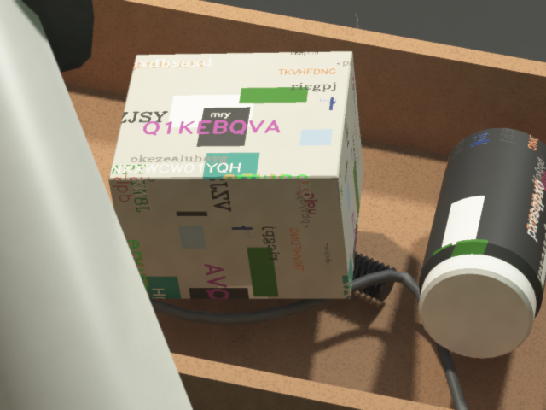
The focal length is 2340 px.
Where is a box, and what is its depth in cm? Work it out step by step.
Pixel: (241, 174)
Edges: (234, 54), (237, 298)
Apparent size = √((237 - 234)² + (298 - 54)²) = 244 px
Actual size ≈ 12.6 cm
Depth = focal length × actual size / apparent size = 2340 × 12.6 / 244 = 120.8 cm
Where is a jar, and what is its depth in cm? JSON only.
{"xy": [487, 245], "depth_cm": 116.0}
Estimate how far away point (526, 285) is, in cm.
115.7
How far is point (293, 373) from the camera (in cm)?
120.7
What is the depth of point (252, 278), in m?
1.18
